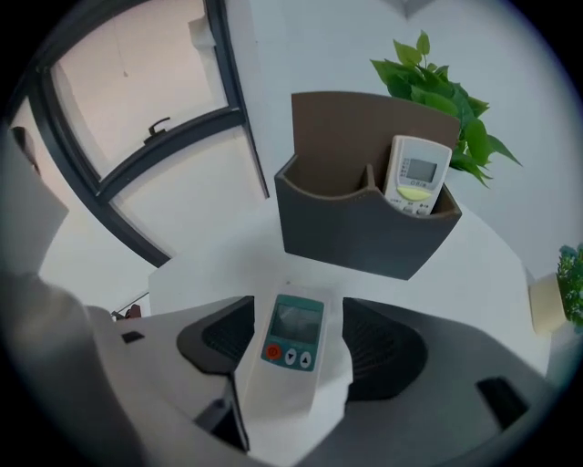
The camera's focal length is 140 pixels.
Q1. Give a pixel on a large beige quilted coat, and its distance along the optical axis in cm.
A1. no large beige quilted coat in view

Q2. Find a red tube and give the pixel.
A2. no red tube in view

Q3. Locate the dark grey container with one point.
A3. column 355, row 233

